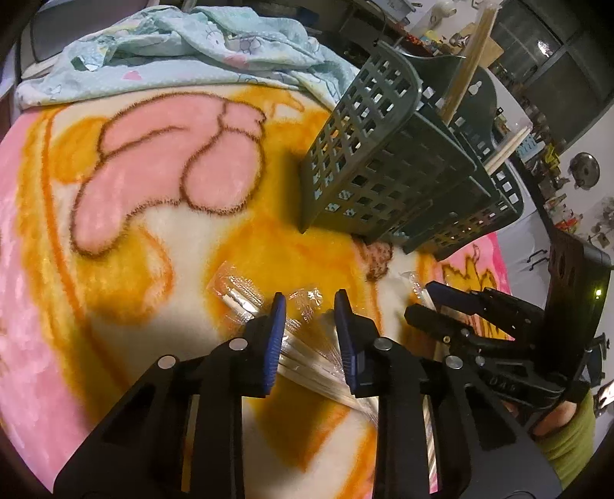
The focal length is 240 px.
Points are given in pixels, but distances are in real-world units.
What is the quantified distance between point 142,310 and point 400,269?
0.192 meters

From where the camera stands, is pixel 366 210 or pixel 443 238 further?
pixel 443 238

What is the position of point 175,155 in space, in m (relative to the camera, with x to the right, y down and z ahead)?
(-0.092, -0.063, 0.140)

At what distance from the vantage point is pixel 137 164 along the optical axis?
0.404 feet

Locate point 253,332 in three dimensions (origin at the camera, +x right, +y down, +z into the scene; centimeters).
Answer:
(-2.1, 3.4, 8.7)

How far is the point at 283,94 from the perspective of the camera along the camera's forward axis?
0.236 meters

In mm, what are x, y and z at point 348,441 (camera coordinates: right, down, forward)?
(27, 124, 110)

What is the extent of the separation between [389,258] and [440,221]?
2.13 inches

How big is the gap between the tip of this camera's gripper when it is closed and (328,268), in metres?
0.038

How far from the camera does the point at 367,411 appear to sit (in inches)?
4.91

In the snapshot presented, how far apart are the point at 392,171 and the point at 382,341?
0.089 m

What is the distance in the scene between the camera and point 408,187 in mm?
131

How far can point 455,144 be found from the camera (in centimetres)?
9.7

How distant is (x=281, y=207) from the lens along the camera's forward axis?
0.163m

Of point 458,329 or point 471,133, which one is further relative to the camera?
point 471,133

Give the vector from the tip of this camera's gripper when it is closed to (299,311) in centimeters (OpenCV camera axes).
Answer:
(-0.4, 0.4, 0.6)

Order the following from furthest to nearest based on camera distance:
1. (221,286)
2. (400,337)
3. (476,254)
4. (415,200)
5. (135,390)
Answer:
1. (476,254)
2. (400,337)
3. (415,200)
4. (221,286)
5. (135,390)

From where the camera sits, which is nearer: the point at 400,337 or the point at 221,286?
the point at 221,286

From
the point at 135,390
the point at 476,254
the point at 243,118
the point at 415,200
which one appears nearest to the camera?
the point at 135,390

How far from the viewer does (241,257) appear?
0.135 m

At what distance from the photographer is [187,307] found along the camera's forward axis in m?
0.108

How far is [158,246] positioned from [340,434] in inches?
6.12

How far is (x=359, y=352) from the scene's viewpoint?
0.076m

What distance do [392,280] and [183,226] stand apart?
0.159 metres

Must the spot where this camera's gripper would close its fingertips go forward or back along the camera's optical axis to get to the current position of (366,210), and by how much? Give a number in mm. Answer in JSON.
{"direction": "forward", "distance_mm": 23}

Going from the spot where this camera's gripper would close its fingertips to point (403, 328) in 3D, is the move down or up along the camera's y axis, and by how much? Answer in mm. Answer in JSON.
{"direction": "down", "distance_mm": 31}

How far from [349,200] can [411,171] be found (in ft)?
0.139
